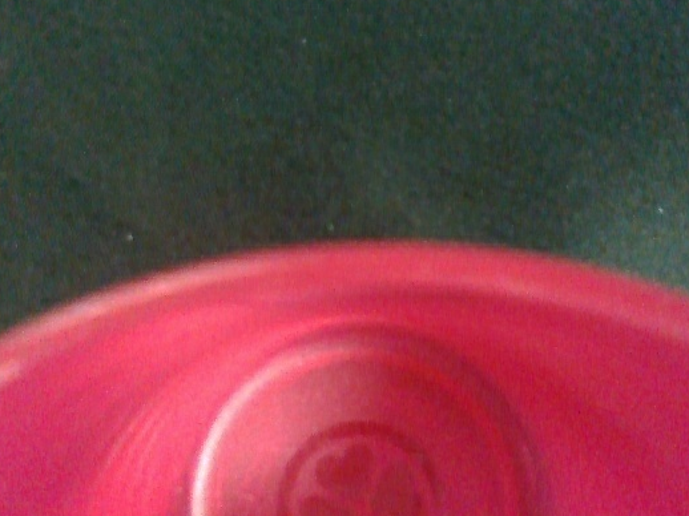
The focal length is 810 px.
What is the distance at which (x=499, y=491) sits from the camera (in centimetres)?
12.0

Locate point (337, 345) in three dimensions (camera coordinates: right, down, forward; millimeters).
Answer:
(-1, 13, 118)

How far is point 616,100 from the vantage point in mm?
120

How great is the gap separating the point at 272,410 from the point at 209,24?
0.058 m

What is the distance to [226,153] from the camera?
12.0 cm

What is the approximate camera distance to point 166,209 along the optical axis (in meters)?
0.121

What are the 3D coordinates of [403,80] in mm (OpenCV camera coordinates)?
(9, -26, 120)

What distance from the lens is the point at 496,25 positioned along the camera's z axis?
0.393ft

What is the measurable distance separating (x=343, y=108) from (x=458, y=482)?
58mm

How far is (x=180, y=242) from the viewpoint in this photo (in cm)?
12.1

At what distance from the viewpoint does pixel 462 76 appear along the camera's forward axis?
12.0 centimetres

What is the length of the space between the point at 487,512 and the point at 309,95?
6.7 cm

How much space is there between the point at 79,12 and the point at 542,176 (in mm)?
73

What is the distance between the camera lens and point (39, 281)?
0.121 m

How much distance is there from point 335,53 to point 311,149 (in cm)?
1.5

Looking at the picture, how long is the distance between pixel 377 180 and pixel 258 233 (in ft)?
0.064

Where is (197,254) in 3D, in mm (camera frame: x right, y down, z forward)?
(-22, 0, 121)

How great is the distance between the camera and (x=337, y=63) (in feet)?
0.394
